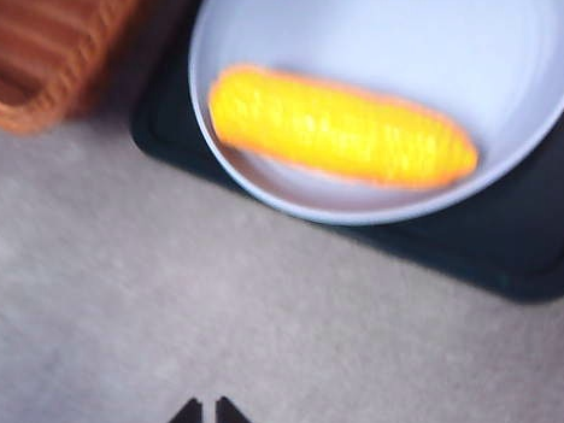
### If the left and right halves of the photo were swapped, would the part of the plate at <494, 62> end up in the right half?
No.

### Suppose two copies of the black tray at <511, 240> slid sideways at the same speed in opposite directions. Which way, left or right, is the one that exits the photo first going?
Right.

